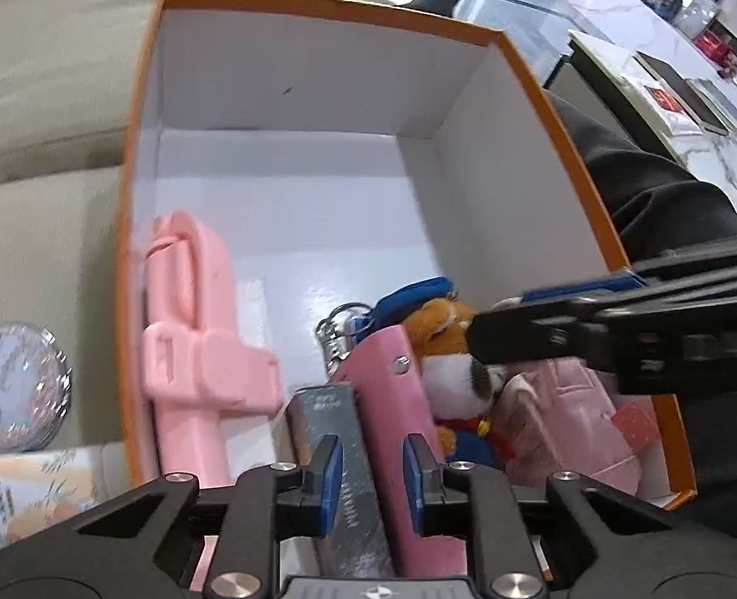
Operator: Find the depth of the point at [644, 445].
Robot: The camera is 0.177m from the point at [644, 445].
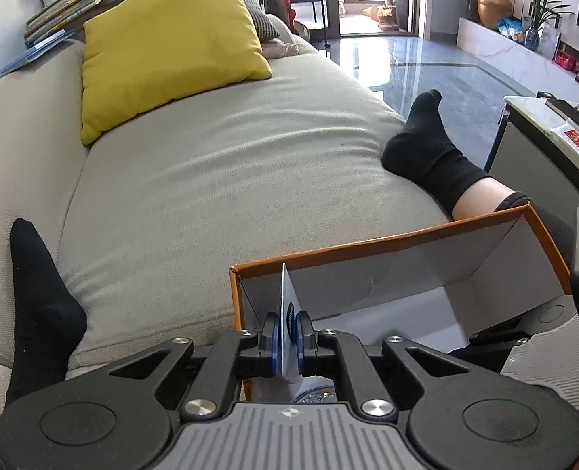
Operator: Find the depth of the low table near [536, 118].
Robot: The camera is 0.502m from the low table near [536, 118].
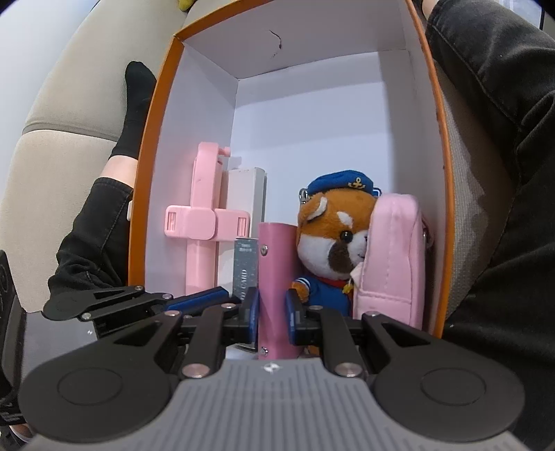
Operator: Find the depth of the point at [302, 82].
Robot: The camera is 0.237m from the point at [302, 82].
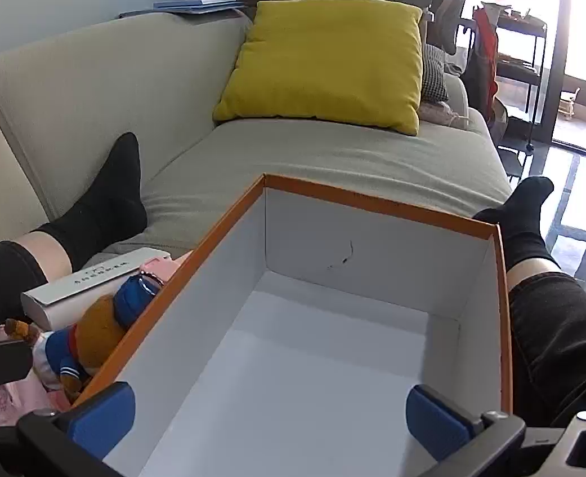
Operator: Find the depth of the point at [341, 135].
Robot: The camera is 0.772m from the point at [341, 135].
